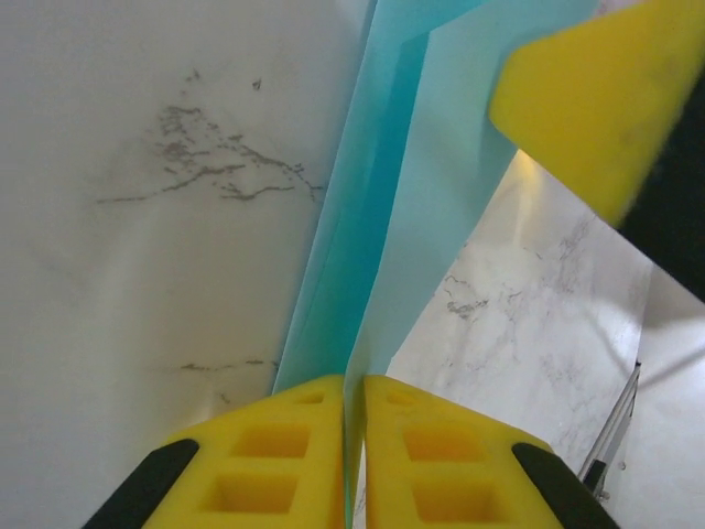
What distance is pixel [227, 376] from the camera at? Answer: ~0.075 m.
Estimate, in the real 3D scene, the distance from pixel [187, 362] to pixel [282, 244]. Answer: ~0.026 m.
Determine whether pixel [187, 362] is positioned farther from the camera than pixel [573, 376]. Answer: No.
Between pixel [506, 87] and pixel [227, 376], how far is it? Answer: ~0.077 m.
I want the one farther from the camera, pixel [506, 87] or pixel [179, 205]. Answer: Pixel [506, 87].
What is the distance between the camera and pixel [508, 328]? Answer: ~0.175 m.
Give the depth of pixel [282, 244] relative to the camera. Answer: ~0.080 m.
